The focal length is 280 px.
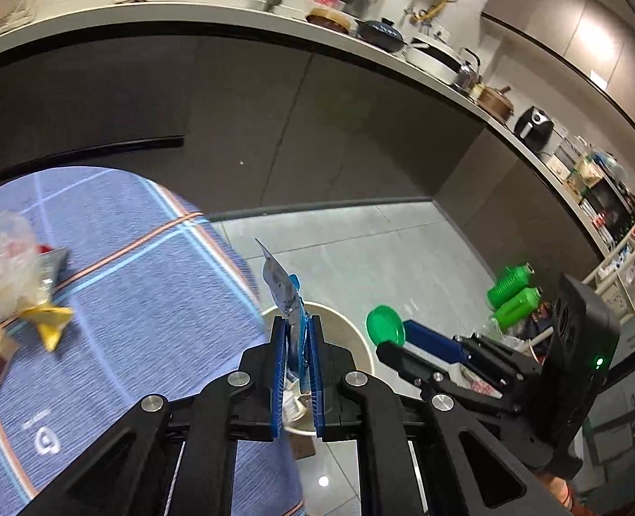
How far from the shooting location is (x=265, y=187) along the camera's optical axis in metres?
1.050

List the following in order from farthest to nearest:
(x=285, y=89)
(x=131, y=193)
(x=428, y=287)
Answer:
(x=428, y=287)
(x=285, y=89)
(x=131, y=193)

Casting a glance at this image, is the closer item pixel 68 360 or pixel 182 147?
pixel 68 360

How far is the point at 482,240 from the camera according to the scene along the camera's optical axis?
1630 millimetres

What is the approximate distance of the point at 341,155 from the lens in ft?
3.628

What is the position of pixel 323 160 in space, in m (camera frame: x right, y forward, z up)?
(0.027, 1.083, 0.393)

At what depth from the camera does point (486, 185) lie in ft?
4.967

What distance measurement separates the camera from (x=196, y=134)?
2.329 ft

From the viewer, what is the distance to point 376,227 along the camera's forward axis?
1.445 meters

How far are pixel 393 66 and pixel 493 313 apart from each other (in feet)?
4.453

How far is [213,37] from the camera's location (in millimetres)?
494

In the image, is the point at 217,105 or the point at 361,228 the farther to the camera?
the point at 361,228

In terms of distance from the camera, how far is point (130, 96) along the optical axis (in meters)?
0.500

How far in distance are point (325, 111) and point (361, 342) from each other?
0.792 m

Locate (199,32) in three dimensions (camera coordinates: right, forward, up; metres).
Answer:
(-0.272, 0.464, 0.551)

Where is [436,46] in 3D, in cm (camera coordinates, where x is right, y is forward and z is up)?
(64.1, 103.2, 108.2)

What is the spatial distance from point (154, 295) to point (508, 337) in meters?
1.400

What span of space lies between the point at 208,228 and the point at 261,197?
808 millimetres

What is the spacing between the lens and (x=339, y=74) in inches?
30.12

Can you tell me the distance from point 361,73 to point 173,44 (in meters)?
0.612

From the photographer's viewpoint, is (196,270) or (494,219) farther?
(494,219)

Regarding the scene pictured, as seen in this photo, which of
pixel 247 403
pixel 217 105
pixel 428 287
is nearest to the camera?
pixel 247 403

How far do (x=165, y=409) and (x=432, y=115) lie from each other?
144.1 centimetres
